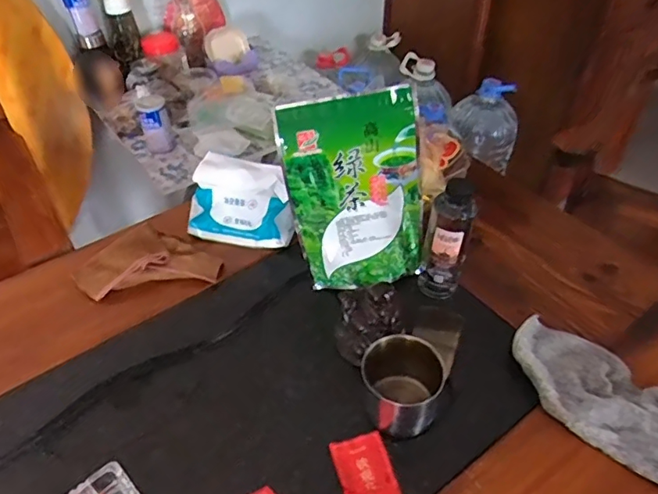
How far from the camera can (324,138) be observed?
0.664m

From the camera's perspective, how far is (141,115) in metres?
1.240

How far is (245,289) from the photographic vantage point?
2.525 ft

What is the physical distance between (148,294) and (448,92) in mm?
1360

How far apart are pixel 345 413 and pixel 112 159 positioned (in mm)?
1386

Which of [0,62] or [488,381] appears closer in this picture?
[488,381]

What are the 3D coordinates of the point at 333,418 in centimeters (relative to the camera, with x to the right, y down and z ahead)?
(0.5, 19.8, 62.5)

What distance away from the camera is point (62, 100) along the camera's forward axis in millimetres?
1448

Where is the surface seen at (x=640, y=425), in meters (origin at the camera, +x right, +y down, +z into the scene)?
(0.327, 0.187, 0.567)

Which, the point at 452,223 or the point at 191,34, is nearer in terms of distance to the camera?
the point at 452,223

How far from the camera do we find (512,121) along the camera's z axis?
1.636 m

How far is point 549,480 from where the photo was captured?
558 millimetres

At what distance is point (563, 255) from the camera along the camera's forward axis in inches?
30.61

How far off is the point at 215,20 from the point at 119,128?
452mm

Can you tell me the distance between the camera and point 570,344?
2.146 feet

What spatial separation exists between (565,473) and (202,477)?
386 mm

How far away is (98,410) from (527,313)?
555mm

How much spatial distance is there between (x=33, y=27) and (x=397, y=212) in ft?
3.729

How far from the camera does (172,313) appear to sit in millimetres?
728

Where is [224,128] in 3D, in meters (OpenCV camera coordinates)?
(-0.250, -0.284, 1.297)

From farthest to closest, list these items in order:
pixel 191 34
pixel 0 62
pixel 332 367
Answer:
pixel 191 34 → pixel 0 62 → pixel 332 367

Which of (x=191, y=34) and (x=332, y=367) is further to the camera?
(x=191, y=34)

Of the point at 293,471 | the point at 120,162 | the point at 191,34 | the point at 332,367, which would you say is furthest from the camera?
the point at 120,162
